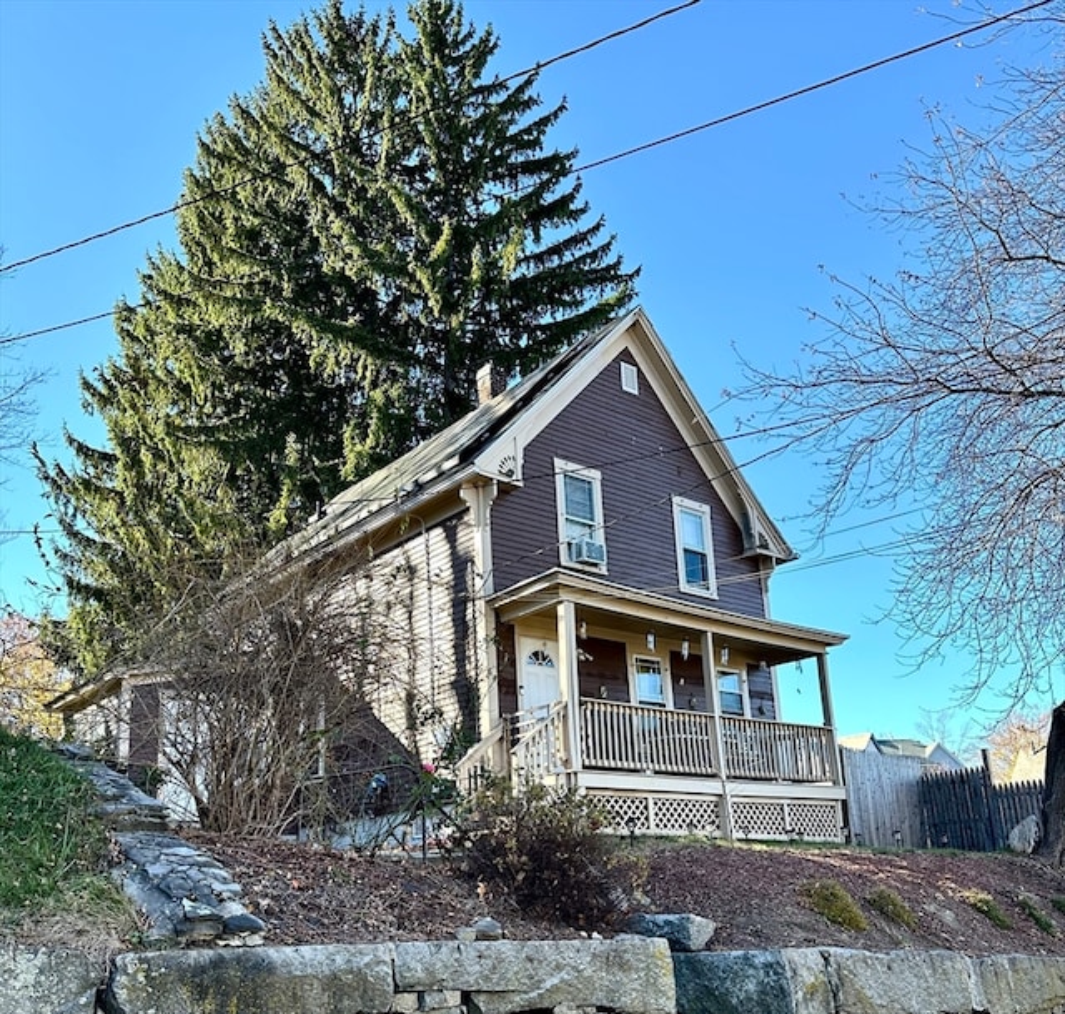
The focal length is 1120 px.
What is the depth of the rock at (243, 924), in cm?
509.4
